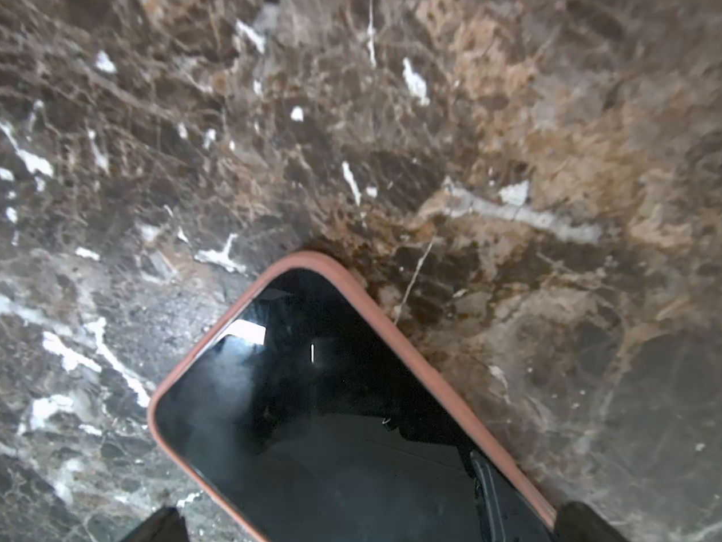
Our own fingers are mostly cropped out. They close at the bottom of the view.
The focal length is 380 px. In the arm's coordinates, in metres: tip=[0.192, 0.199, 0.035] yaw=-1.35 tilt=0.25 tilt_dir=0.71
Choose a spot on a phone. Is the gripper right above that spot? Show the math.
Phone: pixel (358, 442)
Spot straight below the gripper: (376, 471)
Error right in the image ≈ -0.005 m
Error up in the image ≈ 0.009 m
Image right, in the arm's axes = (cos(yaw), sin(yaw)) = (cos(-1.35), sin(-1.35)) = (0.219, -0.976)
Image up, in the arm's axes = (-sin(yaw), cos(yaw)) = (0.976, 0.219)
Move = error right × image right + error up × image up = -0.005 × (0.219, -0.976) + 0.009 × (0.976, 0.219) = (0.008, 0.007) m
Goal = tip + move = (0.192, 0.199) + (0.008, 0.007) = (0.200, 0.206) m
Length of the move = √(0.008² + 0.007²) = 0.011 m
Lined up (within 0.02 m)? 0.011 < 0.02, so yes
